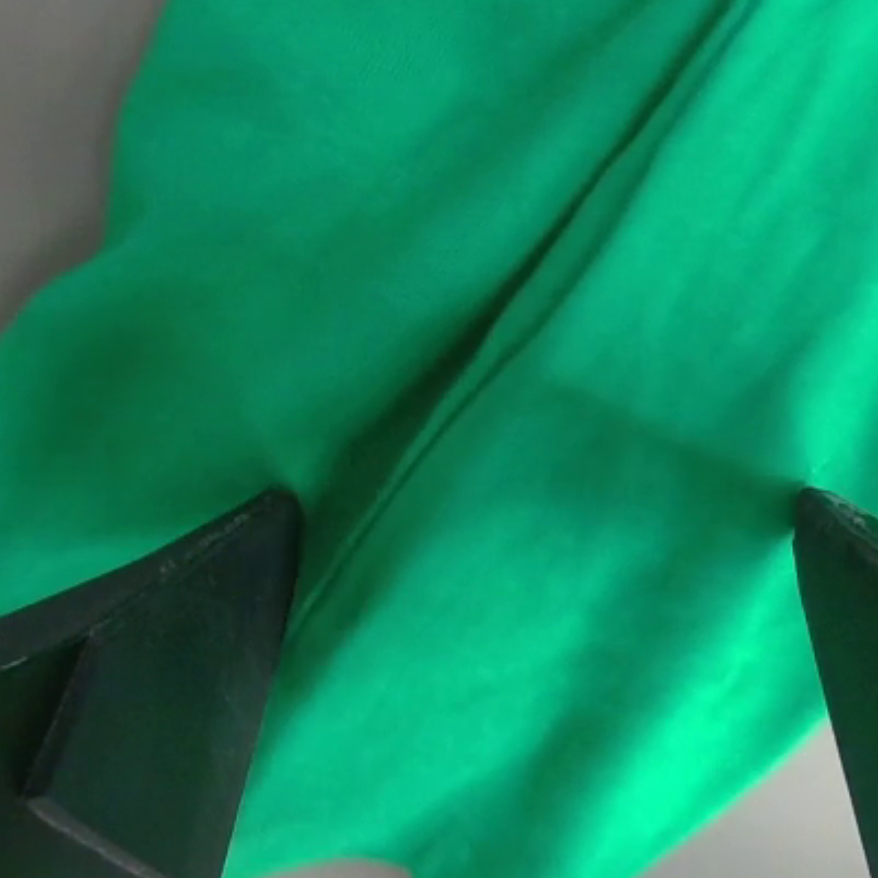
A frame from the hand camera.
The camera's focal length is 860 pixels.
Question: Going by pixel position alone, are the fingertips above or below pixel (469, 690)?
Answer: Above.

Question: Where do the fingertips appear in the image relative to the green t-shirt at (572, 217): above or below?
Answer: Below.

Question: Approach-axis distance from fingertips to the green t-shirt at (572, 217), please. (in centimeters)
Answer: 1.5 cm forward.

